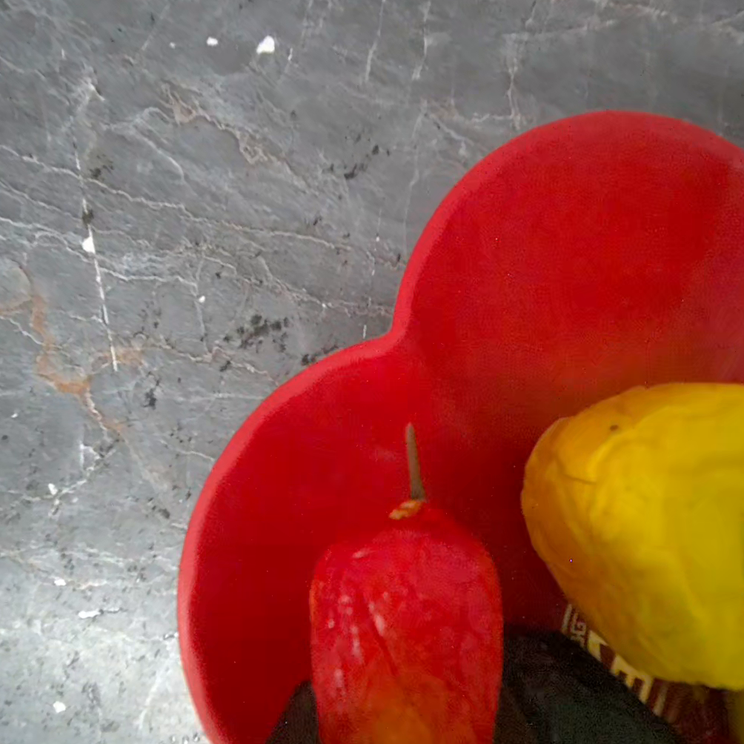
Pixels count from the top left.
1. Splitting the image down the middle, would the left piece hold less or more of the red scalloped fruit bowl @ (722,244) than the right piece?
less
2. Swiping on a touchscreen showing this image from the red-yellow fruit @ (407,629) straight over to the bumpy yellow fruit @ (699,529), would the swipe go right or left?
right
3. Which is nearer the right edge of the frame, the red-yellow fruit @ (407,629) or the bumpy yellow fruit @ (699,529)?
the bumpy yellow fruit
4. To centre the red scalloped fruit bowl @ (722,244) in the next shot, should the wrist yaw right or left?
right
